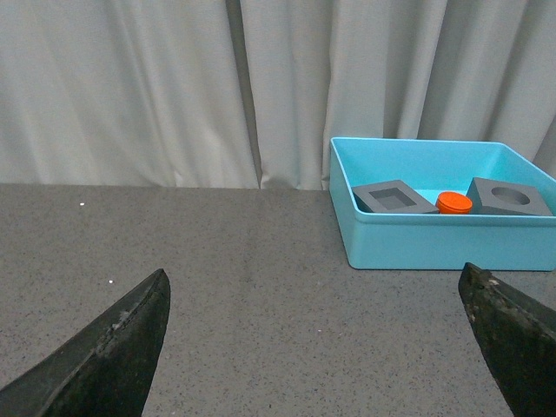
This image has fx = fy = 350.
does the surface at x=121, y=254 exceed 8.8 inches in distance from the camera Yes
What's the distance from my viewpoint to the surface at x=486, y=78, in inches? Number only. 22.8
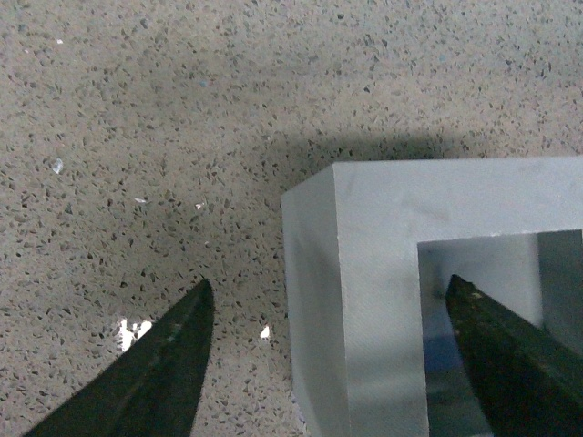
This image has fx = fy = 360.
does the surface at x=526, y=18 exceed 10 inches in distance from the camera No
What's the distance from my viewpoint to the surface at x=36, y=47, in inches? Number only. 5.7
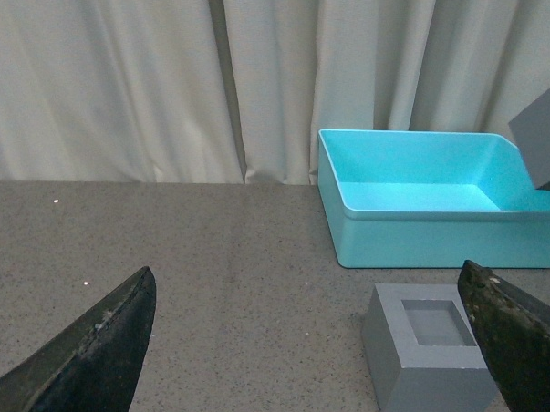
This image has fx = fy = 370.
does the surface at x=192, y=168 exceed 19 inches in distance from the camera Yes
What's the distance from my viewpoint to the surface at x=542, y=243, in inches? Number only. 18.4
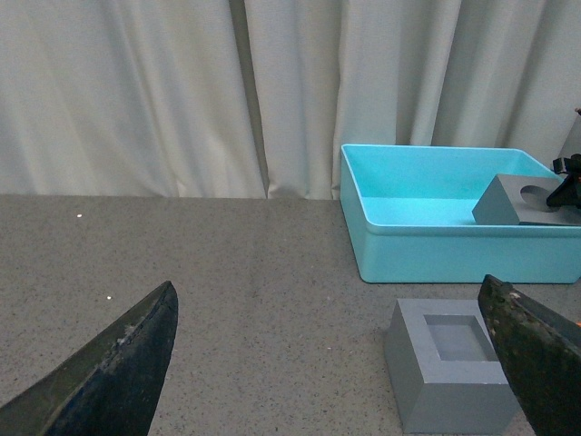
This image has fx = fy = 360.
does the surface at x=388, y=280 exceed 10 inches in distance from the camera Yes
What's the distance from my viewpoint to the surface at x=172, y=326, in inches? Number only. 3.7
